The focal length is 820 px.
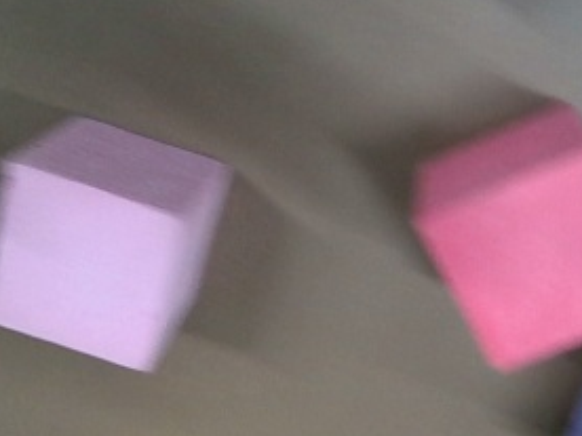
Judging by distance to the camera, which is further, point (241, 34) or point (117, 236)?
point (241, 34)

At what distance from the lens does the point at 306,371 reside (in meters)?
0.350

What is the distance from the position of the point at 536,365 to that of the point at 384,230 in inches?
3.42

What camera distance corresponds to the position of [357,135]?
0.307 m

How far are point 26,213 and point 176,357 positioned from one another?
11.0 cm

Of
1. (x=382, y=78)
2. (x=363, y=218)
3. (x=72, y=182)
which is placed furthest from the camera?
(x=363, y=218)

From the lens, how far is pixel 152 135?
0.322 meters

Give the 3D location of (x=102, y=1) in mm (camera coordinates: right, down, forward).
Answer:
(-67, -78, 305)

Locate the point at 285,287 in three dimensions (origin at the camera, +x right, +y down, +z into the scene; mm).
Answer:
(-1, 29, 336)

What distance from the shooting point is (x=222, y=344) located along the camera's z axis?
352mm

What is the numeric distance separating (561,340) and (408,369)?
9.2 cm

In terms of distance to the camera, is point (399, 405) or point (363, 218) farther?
point (399, 405)

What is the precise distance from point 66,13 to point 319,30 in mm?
93

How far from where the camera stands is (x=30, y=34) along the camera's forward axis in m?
0.315

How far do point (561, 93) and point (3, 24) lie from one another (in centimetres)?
20.7

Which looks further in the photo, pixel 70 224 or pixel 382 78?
pixel 382 78

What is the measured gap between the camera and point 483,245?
25.4 cm

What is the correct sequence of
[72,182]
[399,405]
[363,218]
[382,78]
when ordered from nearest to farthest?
[72,182] → [382,78] → [363,218] → [399,405]

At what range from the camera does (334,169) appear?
1.029ft

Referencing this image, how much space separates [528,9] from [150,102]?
14.3cm

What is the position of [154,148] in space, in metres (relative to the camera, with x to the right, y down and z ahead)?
(-0.050, -0.026, 0.314)

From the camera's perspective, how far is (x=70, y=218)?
273mm

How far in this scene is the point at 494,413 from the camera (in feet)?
1.121
